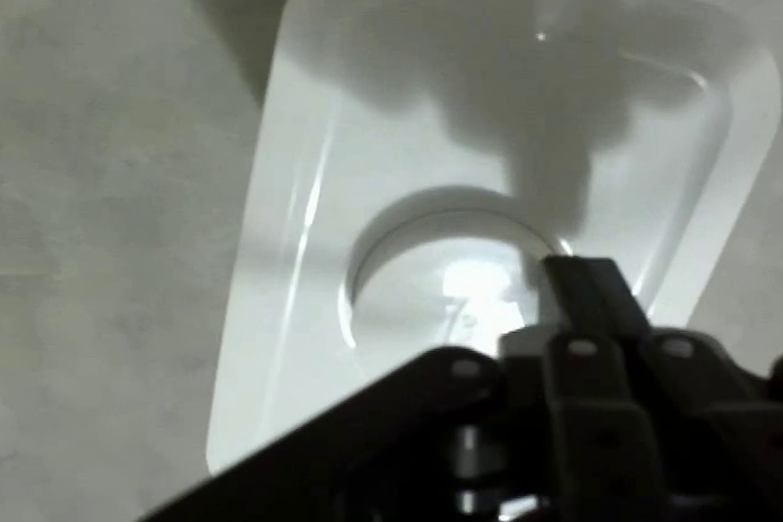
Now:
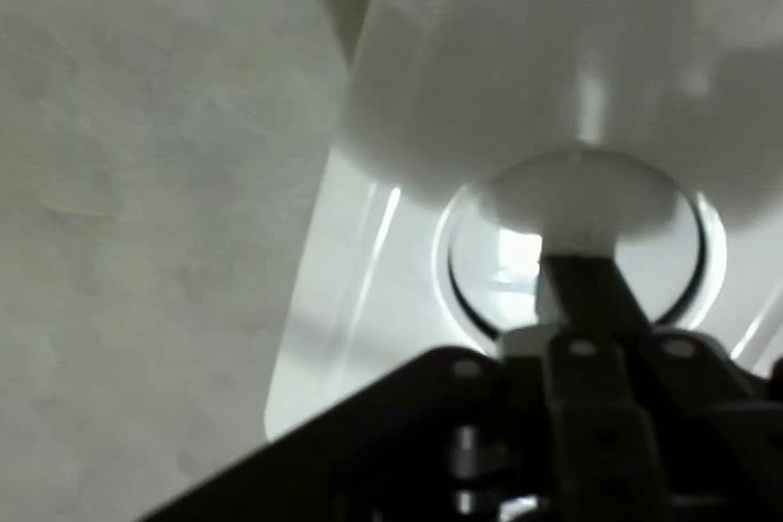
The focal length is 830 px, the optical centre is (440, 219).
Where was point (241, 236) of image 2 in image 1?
[173, 281]
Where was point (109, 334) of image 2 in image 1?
[57, 386]
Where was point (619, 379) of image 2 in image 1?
on the gripper
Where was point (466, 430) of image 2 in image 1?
on the gripper
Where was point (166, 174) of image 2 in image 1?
[95, 231]
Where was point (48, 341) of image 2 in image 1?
out of view
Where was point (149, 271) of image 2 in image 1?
[89, 322]
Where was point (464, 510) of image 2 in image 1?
on the gripper
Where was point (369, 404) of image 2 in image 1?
on the gripper
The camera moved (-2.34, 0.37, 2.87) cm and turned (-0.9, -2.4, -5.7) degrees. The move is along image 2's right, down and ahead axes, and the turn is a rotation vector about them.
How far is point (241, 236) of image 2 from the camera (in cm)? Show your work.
Match in image 1: (173, 281)
Lens distortion: small
Corrected for the turn = (173, 281) rotated by (0.9, 2.4, 5.7) degrees = (207, 242)
Parallax in x = 207 - 241 = -34 px
Pixels from centre = 207 - 440 = -233 px
Depth = (focal length · move right - pixels from centre · move ahead) / parallax = (830 · (-2.34) - (-233) · 2.87) / (-34) = (-1942.2 - (-668.71)) / (-34) = -1273.49 / (-34) = 37.5 cm
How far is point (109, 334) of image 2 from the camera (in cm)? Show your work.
Match in image 1: (57, 386)
Lens distortion: small
Corrected for the turn = (57, 386) rotated by (0.9, 2.4, 5.7) degrees = (86, 333)
Parallax in x = 86 - 109 = -23 px
Pixels from centre = 86 - 440 = -354 px
Depth = (focal length · move right - pixels from centre · move ahead) / parallax = (830 · (-2.34) - (-354) · 2.87) / (-23) = (-1942.2 - (-1015.98)) / (-23) = -926.22 / (-23) = 40.3 cm
